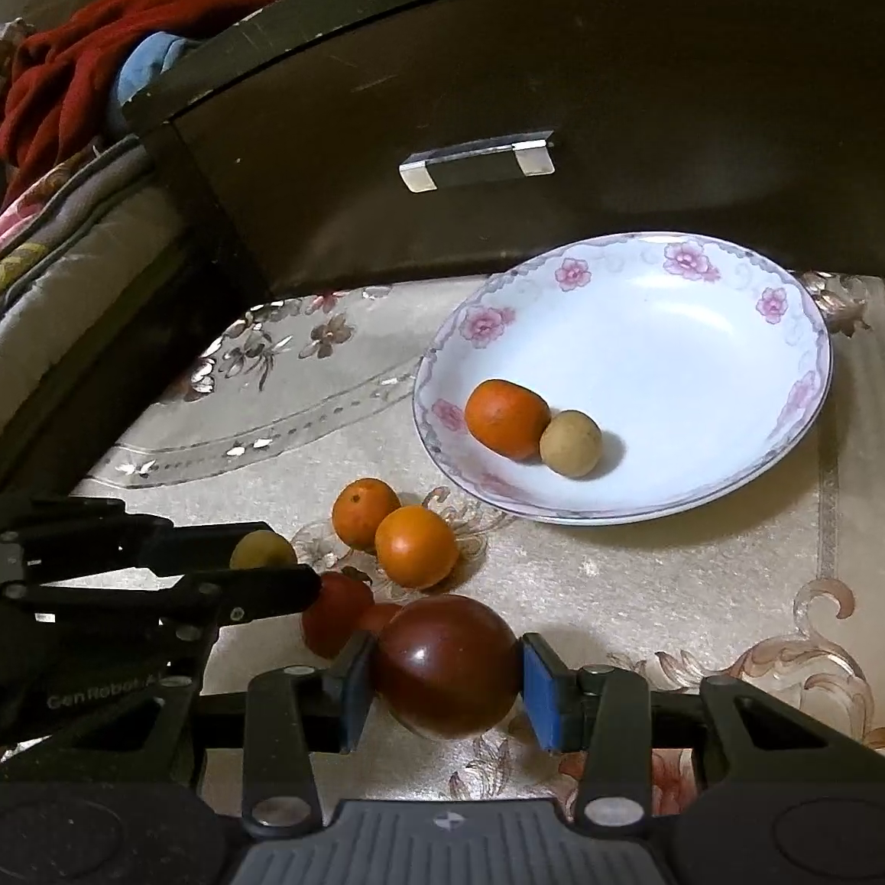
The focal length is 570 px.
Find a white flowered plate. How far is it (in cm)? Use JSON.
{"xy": [693, 350], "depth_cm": 24.0}
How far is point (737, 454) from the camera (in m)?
0.191
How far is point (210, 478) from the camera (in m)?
0.328
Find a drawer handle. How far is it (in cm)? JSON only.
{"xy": [507, 157], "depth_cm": 25.4}
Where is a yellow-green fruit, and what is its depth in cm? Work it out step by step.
Position in the image: (570, 447)
Edges: (555, 471), (590, 418)
Apparent span = √((590 − 555)² + (471 − 418)²) = 64 px
Physical span ≈ 2.5 cm
Distance = focal length × physical span ÷ apparent span = 570 × 2.5 ÷ 64 = 22.3 cm
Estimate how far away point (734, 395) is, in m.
0.215
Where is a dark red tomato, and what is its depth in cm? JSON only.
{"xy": [328, 623], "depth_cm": 21.0}
